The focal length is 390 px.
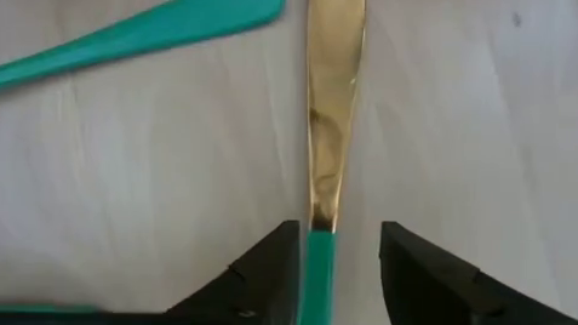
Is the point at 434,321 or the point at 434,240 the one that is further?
the point at 434,240

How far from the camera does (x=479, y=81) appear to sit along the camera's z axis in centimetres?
14.0

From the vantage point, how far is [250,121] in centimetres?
12.8

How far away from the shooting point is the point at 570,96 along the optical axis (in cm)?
14.4

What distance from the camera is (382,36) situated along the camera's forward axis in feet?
0.445

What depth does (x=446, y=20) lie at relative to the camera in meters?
0.140

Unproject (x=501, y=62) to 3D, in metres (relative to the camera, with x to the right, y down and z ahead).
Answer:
(0.077, -0.036, 0.141)

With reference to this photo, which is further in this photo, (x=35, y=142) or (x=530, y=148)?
(x=530, y=148)

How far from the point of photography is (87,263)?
118mm

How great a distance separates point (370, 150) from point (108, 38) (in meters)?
0.090

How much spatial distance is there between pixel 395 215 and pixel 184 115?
0.077 metres

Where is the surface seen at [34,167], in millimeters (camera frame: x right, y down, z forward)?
(-77, 2, 118)

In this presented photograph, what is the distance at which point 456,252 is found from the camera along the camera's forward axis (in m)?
0.133

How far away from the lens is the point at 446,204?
134 millimetres

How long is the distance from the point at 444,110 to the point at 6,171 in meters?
0.142

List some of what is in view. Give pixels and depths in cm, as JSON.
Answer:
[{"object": "knife", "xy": [332, 107], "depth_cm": 12.7}]

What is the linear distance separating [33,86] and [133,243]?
57 millimetres

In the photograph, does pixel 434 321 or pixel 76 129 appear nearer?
pixel 434 321
